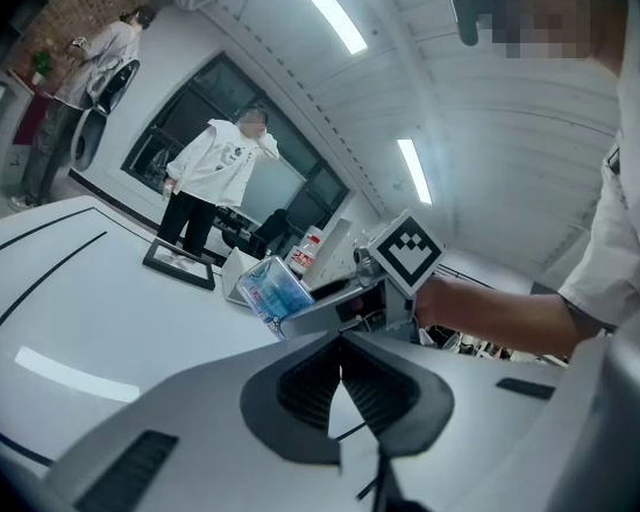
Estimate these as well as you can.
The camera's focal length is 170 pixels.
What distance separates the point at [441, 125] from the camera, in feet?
about 4.5 feet
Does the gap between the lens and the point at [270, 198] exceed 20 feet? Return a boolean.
false
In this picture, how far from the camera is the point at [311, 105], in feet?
about 7.5 feet
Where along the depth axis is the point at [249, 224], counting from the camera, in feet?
about 9.9 feet
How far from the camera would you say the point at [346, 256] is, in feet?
about 11.8 feet
